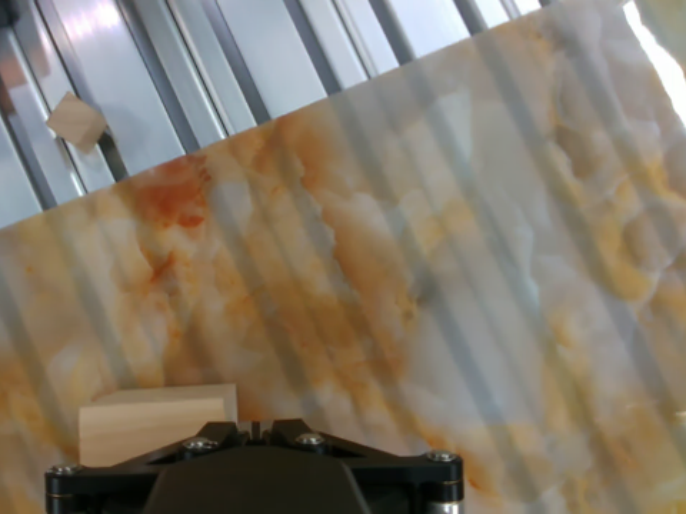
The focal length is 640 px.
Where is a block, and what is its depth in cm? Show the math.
Position in the image: (76, 122)
Edges: (56, 108), (99, 138)
Span in pixels = √((99 - 56)² + (138 - 108)²) = 52 px
Physical span ≈ 2.5 cm
Distance = focal length × physical span / span in pixels = 640 × 2.5 / 52 = 30.8 cm
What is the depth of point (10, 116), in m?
0.340
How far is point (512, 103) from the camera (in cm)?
33.2
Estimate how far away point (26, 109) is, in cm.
34.0
